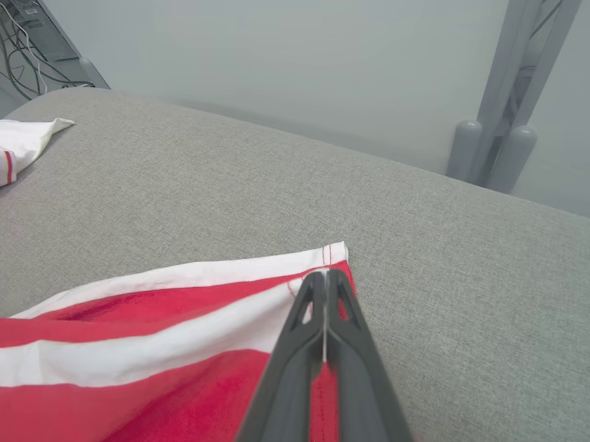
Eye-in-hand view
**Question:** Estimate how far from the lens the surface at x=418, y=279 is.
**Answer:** ~24.3 centimetres.

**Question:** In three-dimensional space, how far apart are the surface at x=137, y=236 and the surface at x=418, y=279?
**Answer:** ~24.2 centimetres.

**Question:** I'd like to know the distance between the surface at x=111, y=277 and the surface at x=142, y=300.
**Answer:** ~4.5 centimetres.

